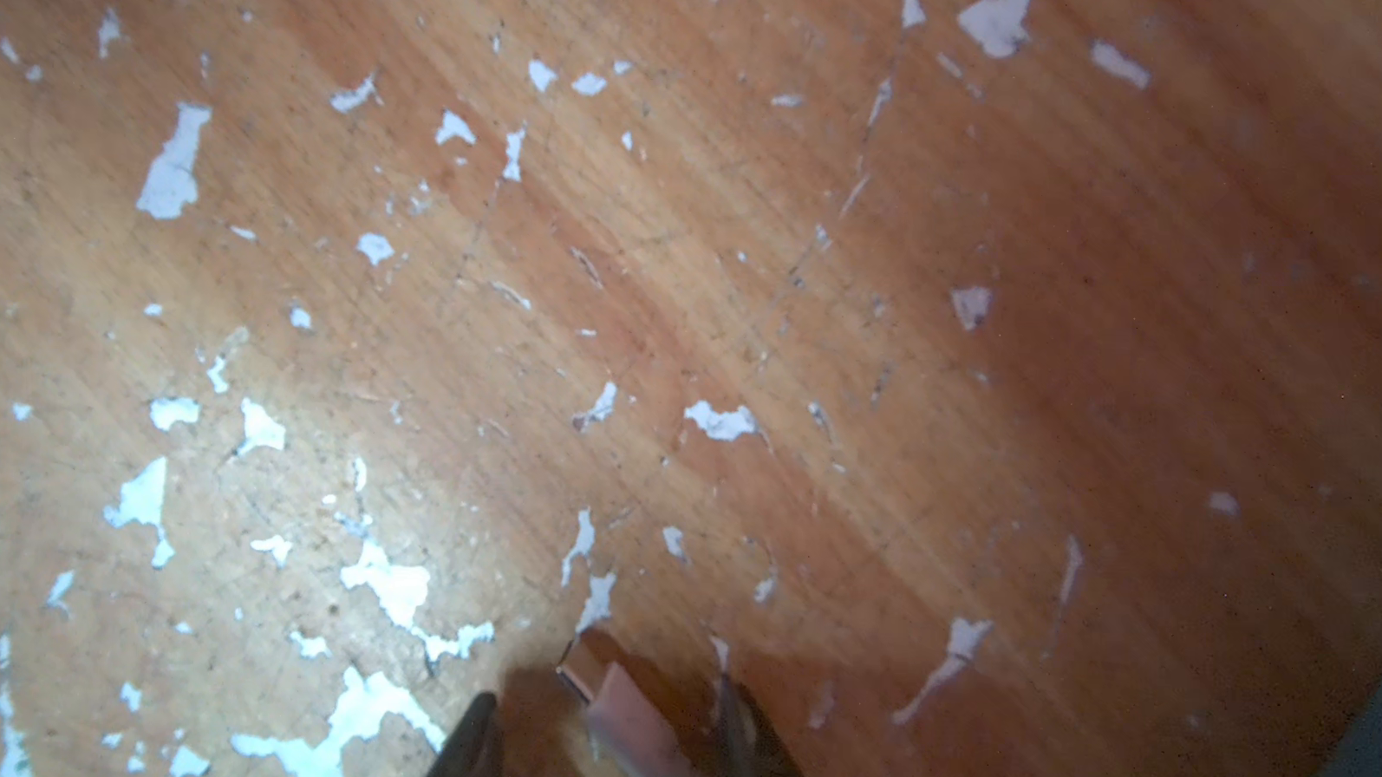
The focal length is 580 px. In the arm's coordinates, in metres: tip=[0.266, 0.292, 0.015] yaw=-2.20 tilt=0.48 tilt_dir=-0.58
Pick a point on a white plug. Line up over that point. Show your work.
White plug: at (623, 714)
Going straight down, the gripper lands at: (616, 712)
Error right in the picture ≈ 0.001 m
Error up in the picture ≈ 0.000 m
Picture right, in the arm's axes = (cos(yaw), sin(yaw)) = (cos(-2.20), sin(-2.20)) = (-0.589, -0.808)
Picture up, in the arm's axes = (-sin(yaw), cos(yaw)) = (0.808, -0.589)
Move = error right × picture right + error up × picture up = 0.001 × (-0.589, -0.808) + 0.000 × (0.808, -0.589) = (-0.001, -0.001) m
New position = tip + move = (0.266, 0.292) + (-0.001, -0.001) = (0.265, 0.291) m
Length of the move = √((-0.001)² + (-0.001)²) = 0.001 m
Lined up already (within 0.02 m)? 0.001 < 0.02, so yes
